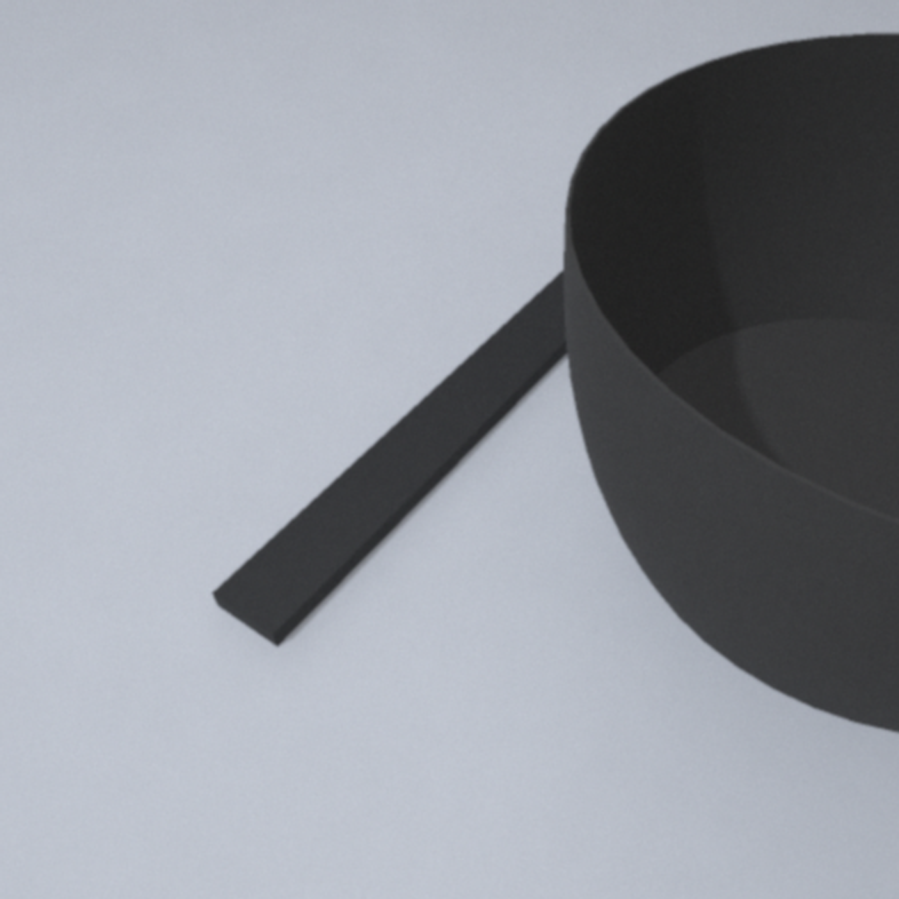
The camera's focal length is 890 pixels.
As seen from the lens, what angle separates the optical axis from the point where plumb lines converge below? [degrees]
~43°
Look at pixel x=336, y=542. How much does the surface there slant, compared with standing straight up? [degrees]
~90°
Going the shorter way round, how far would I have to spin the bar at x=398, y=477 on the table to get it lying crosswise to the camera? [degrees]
~53°
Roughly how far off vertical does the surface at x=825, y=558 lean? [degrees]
~3°
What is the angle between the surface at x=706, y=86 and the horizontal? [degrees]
~89°
